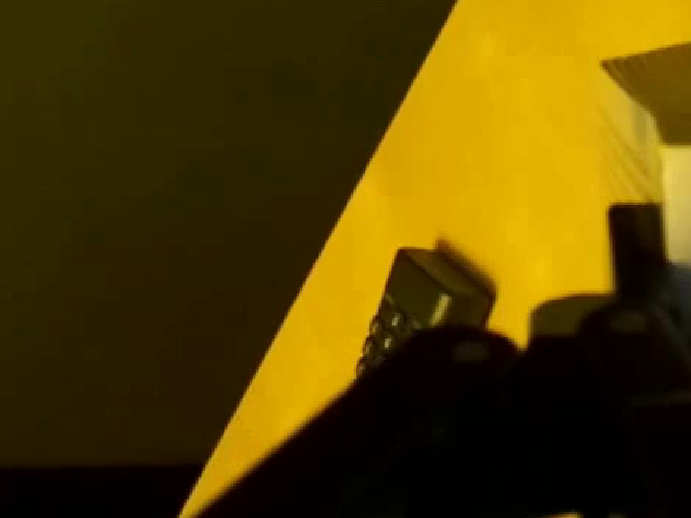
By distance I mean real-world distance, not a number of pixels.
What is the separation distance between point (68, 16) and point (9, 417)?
0.90 metres

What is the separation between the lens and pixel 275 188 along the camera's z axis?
7.181ft

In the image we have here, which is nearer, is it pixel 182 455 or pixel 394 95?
pixel 394 95

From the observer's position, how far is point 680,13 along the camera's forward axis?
0.36 metres

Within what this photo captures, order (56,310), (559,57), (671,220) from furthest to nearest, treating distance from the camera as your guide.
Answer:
(56,310), (559,57), (671,220)

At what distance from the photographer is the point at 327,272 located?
579 millimetres

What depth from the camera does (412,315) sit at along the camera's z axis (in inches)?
17.73

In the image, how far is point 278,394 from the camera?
61.4 cm

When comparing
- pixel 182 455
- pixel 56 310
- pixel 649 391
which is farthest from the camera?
pixel 182 455

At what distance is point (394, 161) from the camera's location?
530mm

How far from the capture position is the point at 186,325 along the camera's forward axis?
7.672ft

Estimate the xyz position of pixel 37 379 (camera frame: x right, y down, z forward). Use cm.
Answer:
(-59.7, 23.3, 231.2)

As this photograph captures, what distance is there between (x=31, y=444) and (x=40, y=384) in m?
0.16

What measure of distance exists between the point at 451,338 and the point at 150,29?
6.100 ft

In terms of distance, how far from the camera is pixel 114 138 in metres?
2.02

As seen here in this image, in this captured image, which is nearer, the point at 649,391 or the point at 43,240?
the point at 649,391

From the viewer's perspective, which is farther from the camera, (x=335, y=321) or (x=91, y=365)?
(x=91, y=365)

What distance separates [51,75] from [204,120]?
274 mm

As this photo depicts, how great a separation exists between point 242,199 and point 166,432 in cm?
61.9

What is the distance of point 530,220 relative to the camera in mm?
427

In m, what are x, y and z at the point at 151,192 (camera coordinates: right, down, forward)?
(-0.356, -0.129, 2.117)

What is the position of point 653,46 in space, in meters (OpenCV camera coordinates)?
(0.110, -0.076, 0.370)

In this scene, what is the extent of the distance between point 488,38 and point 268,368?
24.9cm
